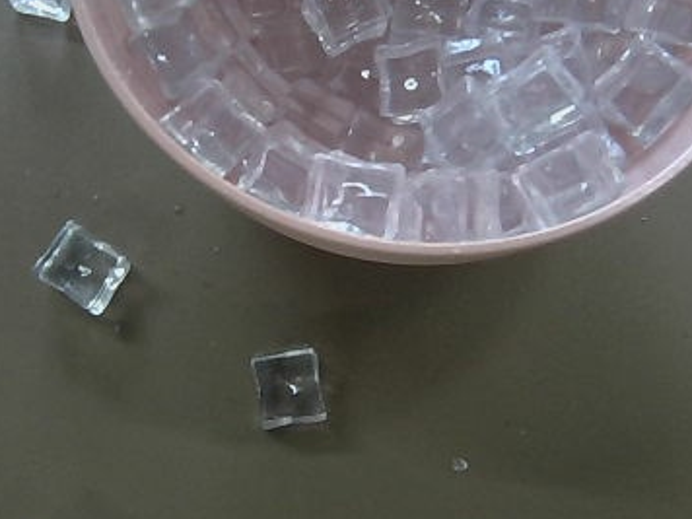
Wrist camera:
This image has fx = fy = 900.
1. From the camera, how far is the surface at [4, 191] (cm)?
32.5 cm
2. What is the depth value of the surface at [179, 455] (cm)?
30.3 cm
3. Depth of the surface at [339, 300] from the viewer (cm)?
32.3 cm
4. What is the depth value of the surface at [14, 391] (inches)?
12.0 in
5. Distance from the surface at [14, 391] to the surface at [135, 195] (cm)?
8.1 cm
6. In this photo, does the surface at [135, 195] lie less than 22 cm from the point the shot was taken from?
No
